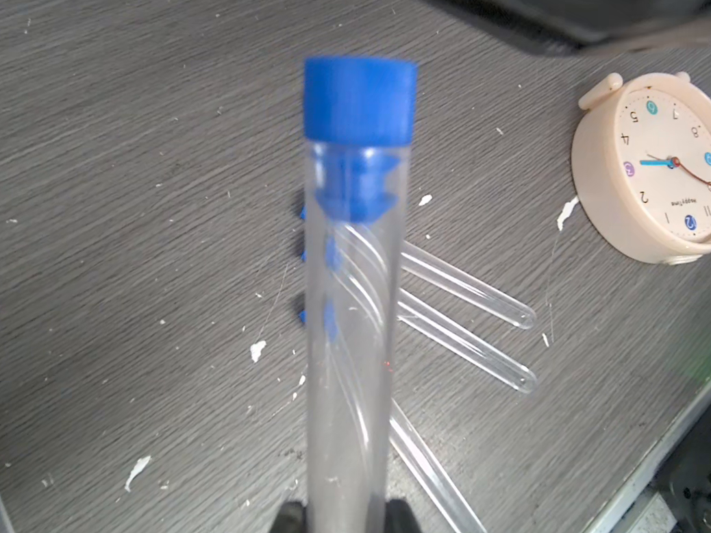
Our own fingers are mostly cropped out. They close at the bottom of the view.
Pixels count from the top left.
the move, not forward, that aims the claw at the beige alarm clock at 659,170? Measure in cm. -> Right 22.5 centimetres, up 0.3 centimetres.
